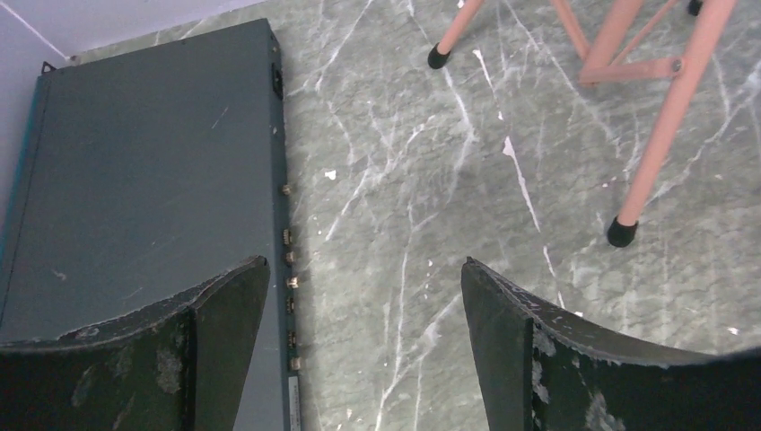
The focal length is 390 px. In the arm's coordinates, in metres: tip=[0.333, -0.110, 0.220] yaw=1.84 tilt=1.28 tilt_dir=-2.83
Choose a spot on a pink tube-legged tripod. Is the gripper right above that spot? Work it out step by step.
Pink tube-legged tripod: at (603, 69)
Where the gripper would land: (404, 326)
Error right in the picture ≈ 0.170 m
Error up in the picture ≈ 0.188 m
Picture right, in the arm's axes = (cos(yaw), sin(yaw)) = (cos(1.84), sin(1.84)) = (-0.266, 0.964)
Picture up, in the arm's axes = (-sin(yaw), cos(yaw)) = (-0.964, -0.266)
Move = error right × picture right + error up × picture up = 0.170 × (-0.266, 0.964) + 0.188 × (-0.964, -0.266) = (-0.226, 0.114) m
Target = tip + move = (0.333, -0.110) + (-0.226, 0.114) = (0.107, 0.004) m
Length of the move = √((-0.226)² + 0.114²) = 0.253 m
Lined up (within 0.02 m)? 0.253 ≥ 0.02, so no
